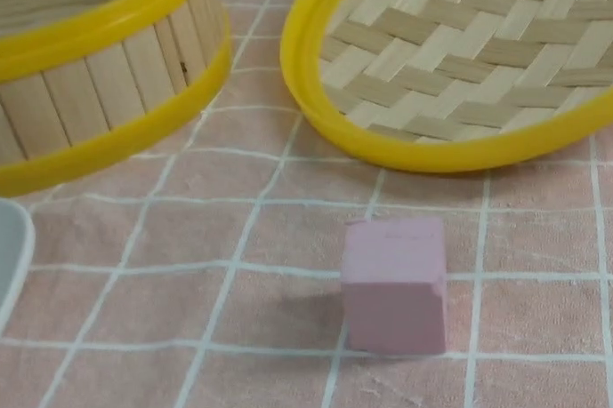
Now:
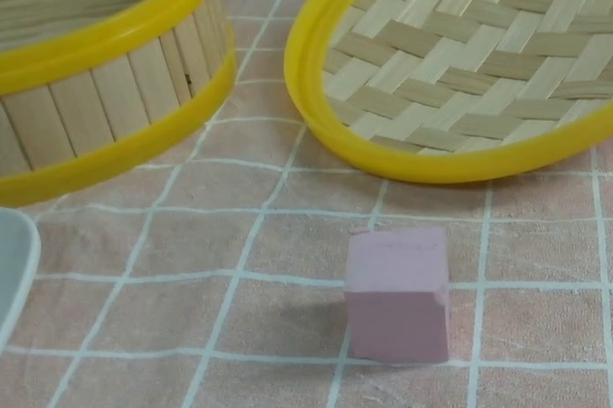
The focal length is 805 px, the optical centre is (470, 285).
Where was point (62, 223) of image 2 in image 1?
[57, 213]
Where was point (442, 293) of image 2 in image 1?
[440, 284]
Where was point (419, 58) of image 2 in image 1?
[416, 45]
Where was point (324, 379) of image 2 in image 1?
[321, 371]
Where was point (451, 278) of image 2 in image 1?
[449, 269]
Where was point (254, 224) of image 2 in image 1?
[250, 214]
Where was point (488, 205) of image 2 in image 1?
[487, 195]
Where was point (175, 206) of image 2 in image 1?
[171, 196]
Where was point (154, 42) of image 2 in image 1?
[149, 29]
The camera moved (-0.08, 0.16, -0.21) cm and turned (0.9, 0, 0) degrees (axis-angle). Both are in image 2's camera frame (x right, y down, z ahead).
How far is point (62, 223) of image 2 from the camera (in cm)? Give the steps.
Same point in image 1: (57, 213)
Lens distortion: small
Corrected for the turn = (57, 213) rotated by (-0.9, 0, 0) degrees = (58, 226)
Parallax in x = 58 - 62 = -4 px, too small to triangulate
Depth: about 35.1 cm
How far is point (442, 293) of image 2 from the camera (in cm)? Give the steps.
Same point in image 1: (440, 284)
Lens distortion: small
Corrected for the turn = (440, 284) rotated by (-0.9, 0, 0) degrees = (440, 297)
Parallax in y = 297 - 293 = 4 px, too small to triangulate
Depth: about 26.9 cm
